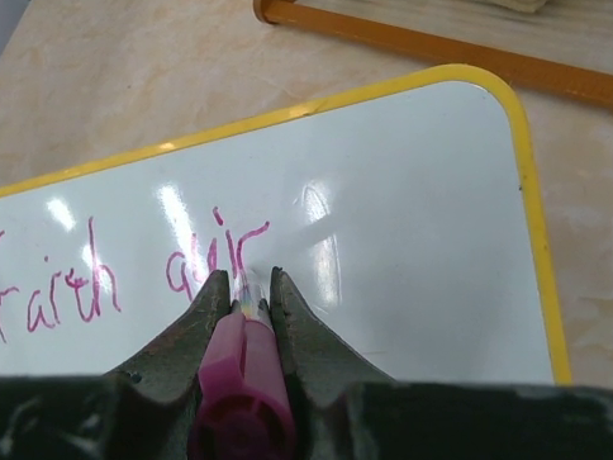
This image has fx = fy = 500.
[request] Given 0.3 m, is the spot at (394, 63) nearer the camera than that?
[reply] nope
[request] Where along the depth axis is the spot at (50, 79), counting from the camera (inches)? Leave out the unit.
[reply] 25.3
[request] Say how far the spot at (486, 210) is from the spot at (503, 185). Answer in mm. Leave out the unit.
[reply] 11
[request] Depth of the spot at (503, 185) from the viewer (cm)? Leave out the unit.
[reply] 18.2
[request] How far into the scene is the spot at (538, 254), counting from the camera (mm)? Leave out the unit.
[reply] 184
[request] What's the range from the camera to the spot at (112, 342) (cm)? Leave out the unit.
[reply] 25.9
